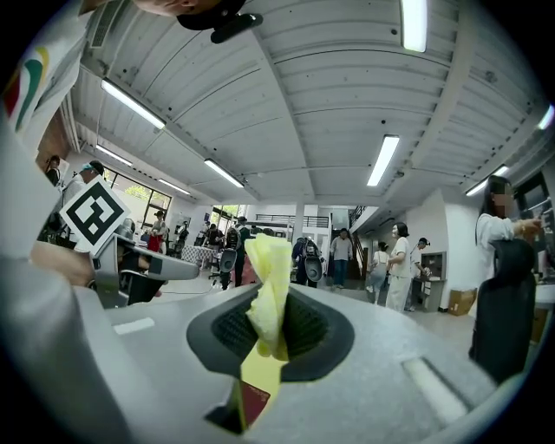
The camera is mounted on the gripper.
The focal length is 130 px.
How much farther the spot at (291, 117) is than the cloth at pixel (270, 287) from the camera: 1.32 meters.
The distance from the camera to the spot at (265, 165) is 2.69 meters.
Comparing how far the spot at (247, 163) and the spot at (194, 202) are from the camera, the farther is the spot at (194, 202).
